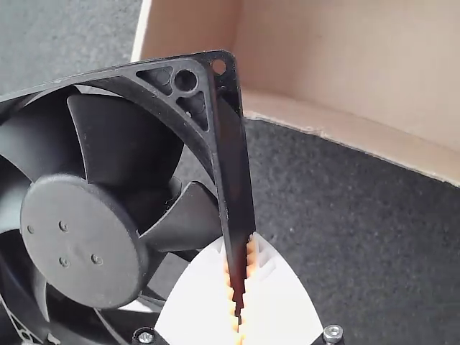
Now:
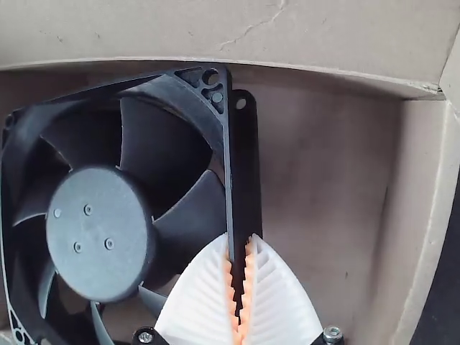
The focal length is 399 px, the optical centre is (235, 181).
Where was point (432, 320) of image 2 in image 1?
out of view
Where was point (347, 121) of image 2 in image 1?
out of view
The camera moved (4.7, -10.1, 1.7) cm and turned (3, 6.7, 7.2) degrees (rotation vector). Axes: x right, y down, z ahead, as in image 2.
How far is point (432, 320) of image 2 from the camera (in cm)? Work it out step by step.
Match in image 1: out of view, so can't triangulate
Estimated depth ≈ 17.6 cm
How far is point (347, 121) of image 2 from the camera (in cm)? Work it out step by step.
Match in image 1: out of view, so can't triangulate
Estimated depth ≈ 16.8 cm
